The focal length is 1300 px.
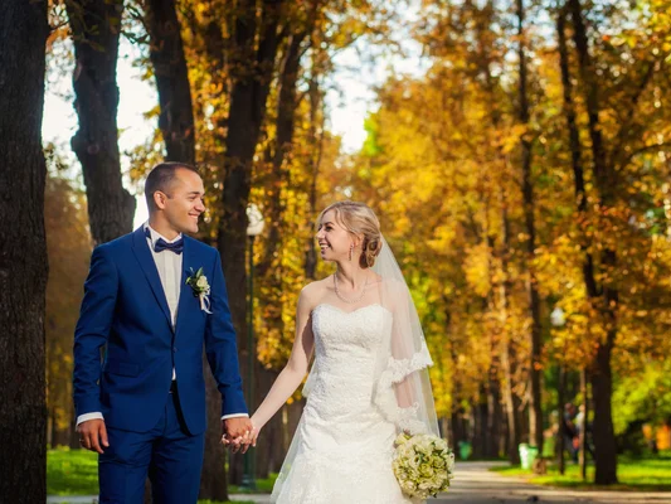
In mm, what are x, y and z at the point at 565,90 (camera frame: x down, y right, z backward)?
(-3651, 5199, -29388)

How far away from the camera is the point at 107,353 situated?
6758 mm

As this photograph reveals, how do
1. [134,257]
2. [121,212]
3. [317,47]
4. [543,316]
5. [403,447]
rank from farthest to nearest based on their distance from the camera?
[543,316] > [317,47] > [121,212] > [403,447] > [134,257]

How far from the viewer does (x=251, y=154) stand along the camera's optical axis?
67.8 feet

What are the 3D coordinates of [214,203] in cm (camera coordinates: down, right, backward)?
(-77, -192, -2070)

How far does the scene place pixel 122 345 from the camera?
663 cm

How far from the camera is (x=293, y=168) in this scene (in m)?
31.2

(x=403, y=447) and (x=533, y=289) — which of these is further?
(x=533, y=289)

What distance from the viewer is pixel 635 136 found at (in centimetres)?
2768

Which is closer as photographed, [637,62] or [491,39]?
[637,62]

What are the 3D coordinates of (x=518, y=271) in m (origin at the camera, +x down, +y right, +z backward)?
(0.57, 5.37, -38.31)

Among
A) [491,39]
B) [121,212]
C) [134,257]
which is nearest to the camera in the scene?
[134,257]

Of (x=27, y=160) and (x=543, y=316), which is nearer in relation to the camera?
(x=27, y=160)

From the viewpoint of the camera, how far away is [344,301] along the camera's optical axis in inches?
336

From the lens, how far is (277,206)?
2763cm

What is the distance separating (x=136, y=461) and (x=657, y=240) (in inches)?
838

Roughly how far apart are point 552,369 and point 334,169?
104 ft

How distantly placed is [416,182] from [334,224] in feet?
109

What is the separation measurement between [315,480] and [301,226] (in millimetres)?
27470

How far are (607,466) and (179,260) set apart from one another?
78.9ft

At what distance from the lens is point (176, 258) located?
22.9 ft

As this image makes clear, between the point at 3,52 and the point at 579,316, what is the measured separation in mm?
19420

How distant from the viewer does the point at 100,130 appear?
12.9 meters
